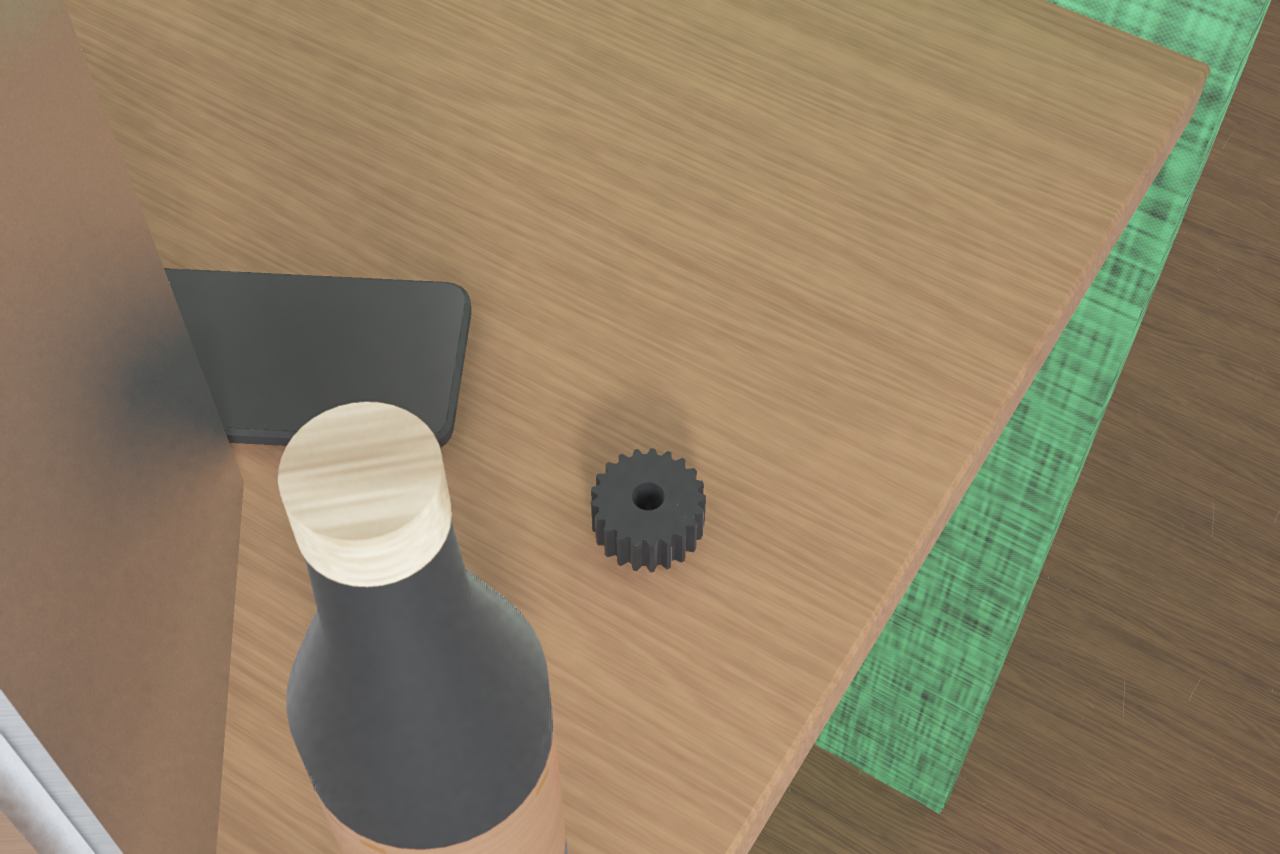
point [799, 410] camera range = 23.4 inches.
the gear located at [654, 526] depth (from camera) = 21.5 inches.
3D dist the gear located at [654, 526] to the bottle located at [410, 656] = 8.5 inches.
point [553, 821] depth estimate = 16.8 inches.
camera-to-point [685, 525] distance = 21.5 inches.
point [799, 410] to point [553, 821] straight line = 8.4 inches.
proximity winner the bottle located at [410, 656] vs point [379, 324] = The bottle located at [410, 656].
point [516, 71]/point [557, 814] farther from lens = Point [516, 71].
